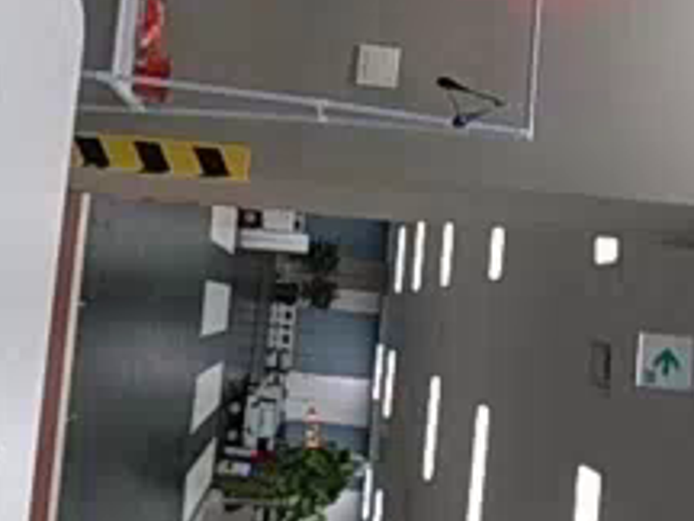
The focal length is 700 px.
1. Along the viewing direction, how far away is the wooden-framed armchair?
Wooden-framed armchair not found.
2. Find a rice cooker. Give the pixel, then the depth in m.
Not in this picture.
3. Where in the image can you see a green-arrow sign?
<666, 361>
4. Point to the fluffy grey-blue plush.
Fluffy grey-blue plush not visible.
